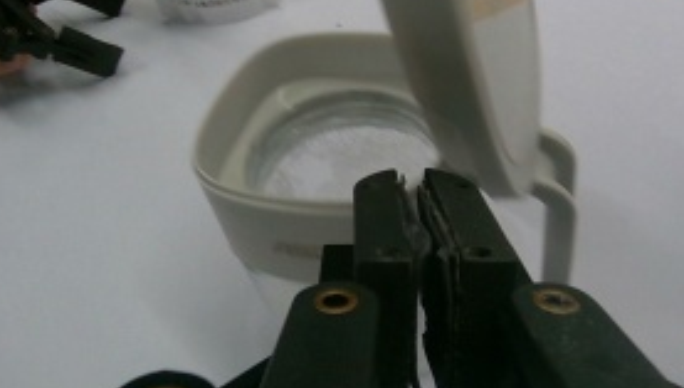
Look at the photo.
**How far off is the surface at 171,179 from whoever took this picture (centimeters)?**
About 29.7 centimeters from the camera.

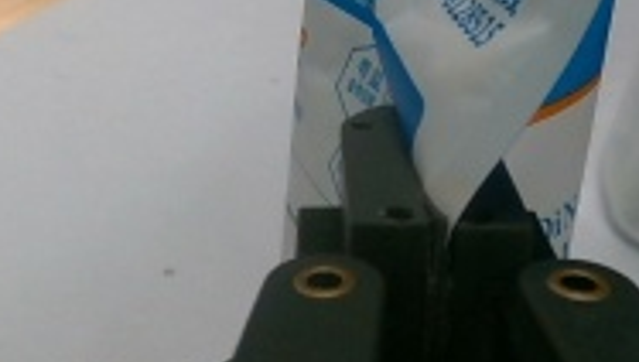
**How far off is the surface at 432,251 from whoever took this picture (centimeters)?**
About 9.0 centimeters from the camera.

